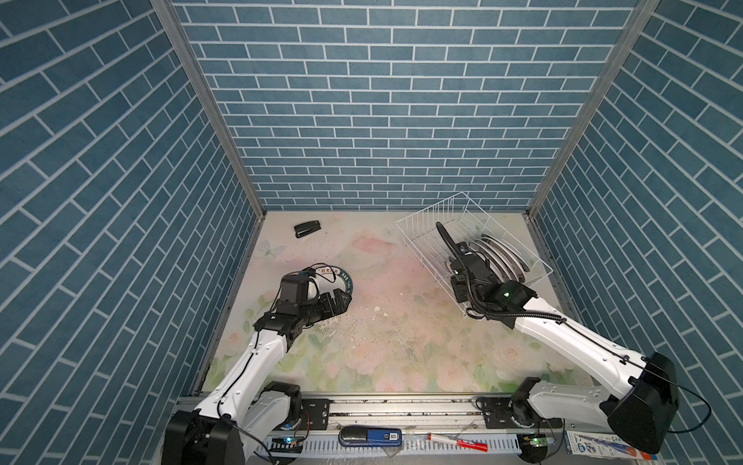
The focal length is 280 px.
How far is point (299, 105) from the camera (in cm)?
91.3
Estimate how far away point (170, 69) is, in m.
0.76
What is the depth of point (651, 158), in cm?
71.6
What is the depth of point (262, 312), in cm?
94.0
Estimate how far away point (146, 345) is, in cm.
66.9
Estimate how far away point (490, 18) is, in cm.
73.9
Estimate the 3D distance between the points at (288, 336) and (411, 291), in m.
0.50
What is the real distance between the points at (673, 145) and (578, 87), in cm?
33.7
